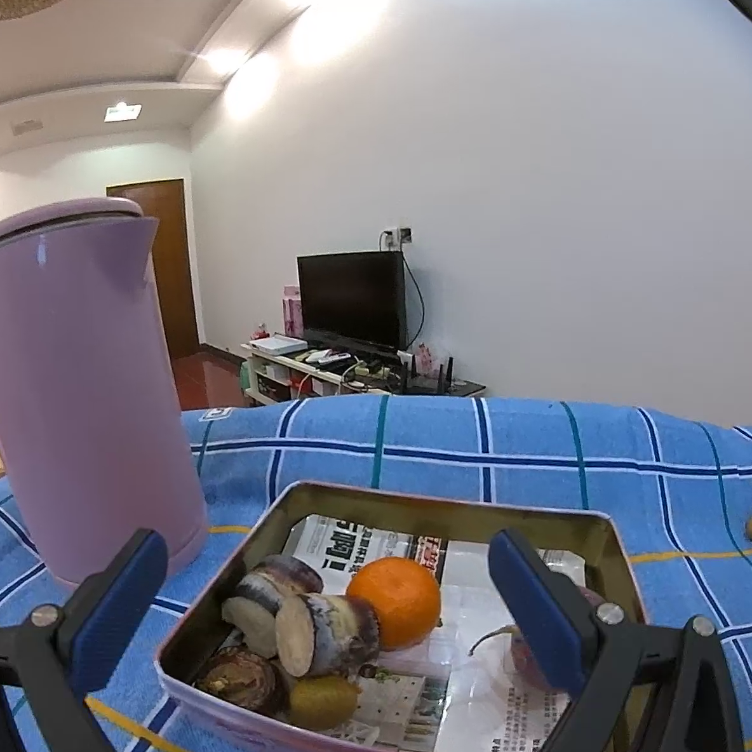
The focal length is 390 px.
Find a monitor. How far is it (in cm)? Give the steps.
Location: (353, 295)
Endpoints: (350, 253), (354, 349)
Apparent size = sqrt((354 - 350)^2 + (349 - 253)^2) = 96 px
Actual size ≈ 47.9 cm
Distance from the camera = focal length * actual size / apparent size = 390 * 47.9 / 96 = 194.6 cm
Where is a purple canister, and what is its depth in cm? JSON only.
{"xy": [67, 331], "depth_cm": 15.6}
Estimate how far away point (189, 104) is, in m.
2.773
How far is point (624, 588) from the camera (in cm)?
13.8
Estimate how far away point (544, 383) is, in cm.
129.3
